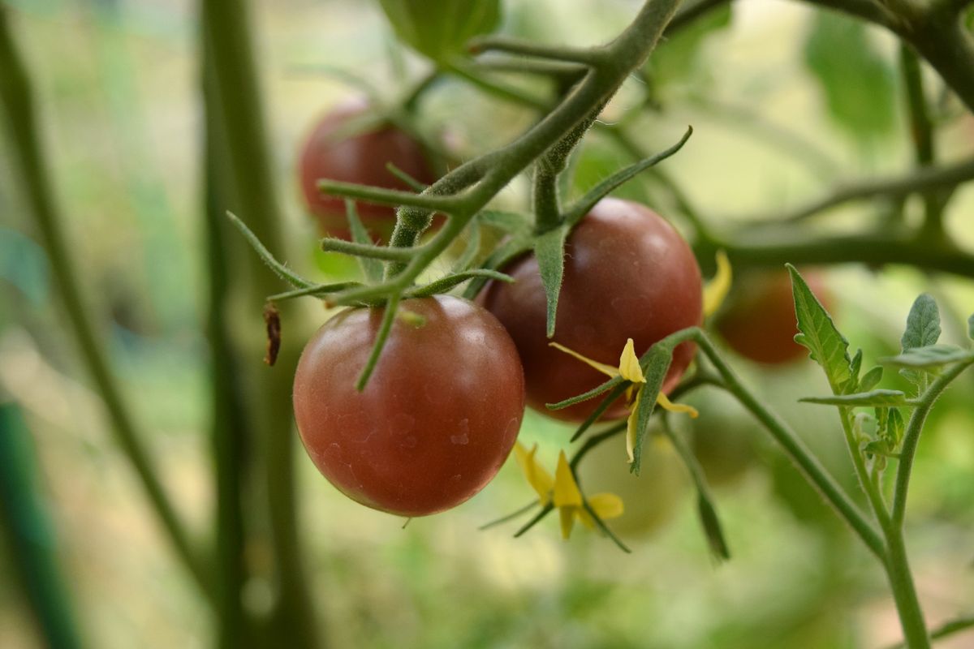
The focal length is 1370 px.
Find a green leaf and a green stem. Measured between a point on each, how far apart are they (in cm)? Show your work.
Green leaf: pixel (820, 335), depth ≈ 18.6 cm
Green stem: pixel (795, 452), depth ≈ 19.8 cm
Difference across the image ≈ 1.7 cm
Depth difference = 19.8 - 18.6 = 1.2 cm
Total distance = √(difference across the image² + depth difference²) = √(1.7² + 1.2²) = 2.1 cm
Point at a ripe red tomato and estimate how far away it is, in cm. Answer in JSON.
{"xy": [411, 405], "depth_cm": 18.0}
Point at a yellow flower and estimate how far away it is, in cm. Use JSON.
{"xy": [636, 379], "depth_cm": 18.6}
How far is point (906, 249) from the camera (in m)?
0.291
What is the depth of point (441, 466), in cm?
18.3
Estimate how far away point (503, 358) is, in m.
0.186
